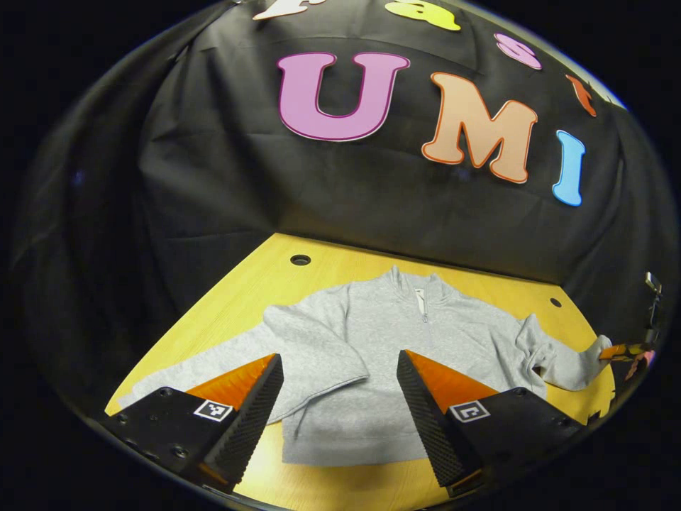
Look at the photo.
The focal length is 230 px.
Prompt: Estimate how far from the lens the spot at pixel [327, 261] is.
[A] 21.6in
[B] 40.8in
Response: A

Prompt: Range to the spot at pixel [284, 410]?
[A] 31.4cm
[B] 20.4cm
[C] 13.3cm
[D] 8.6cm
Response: B

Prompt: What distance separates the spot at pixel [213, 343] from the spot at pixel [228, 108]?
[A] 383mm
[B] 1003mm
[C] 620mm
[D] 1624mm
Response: C

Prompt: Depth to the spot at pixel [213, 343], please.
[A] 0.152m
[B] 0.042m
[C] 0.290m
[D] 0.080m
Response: C

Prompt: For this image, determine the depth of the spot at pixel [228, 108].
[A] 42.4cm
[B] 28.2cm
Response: A

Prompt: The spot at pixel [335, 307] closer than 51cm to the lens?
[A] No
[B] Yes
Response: B

